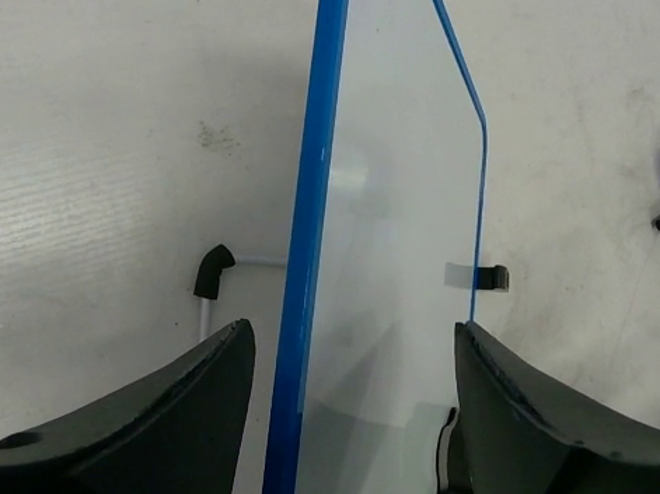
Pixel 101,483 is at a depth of 68 mm.
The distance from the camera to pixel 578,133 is 388 mm.
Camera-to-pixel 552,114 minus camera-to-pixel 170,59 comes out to 118 mm.
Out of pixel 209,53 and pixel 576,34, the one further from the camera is pixel 576,34.
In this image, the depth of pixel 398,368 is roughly 184 mm.
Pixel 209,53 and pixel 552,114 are 239 mm apart.
